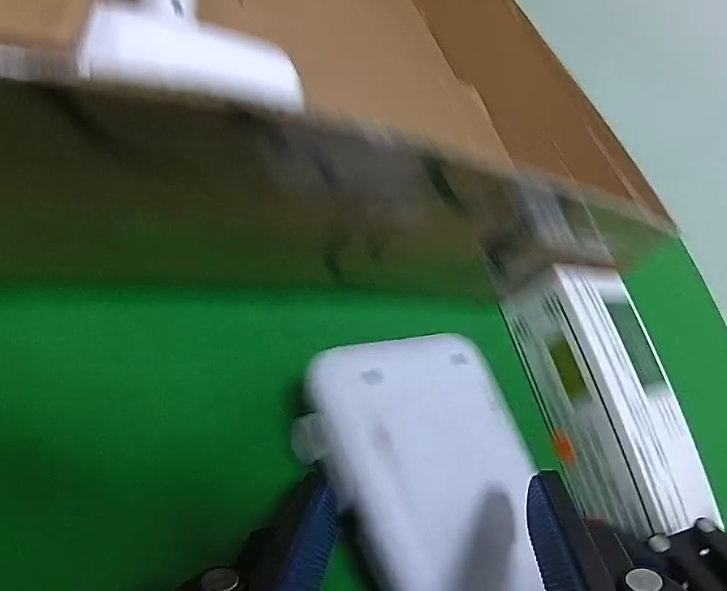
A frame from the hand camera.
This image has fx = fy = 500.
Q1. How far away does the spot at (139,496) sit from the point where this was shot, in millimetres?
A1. That's 101 mm.

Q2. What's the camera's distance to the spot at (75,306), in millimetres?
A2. Close to 115 mm.

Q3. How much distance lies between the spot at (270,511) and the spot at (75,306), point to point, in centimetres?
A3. Best guess: 7.3 cm.

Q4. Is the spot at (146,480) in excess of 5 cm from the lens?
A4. yes

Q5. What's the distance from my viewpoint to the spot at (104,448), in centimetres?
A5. Looks like 10.1 cm.

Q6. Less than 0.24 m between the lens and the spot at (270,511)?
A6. yes

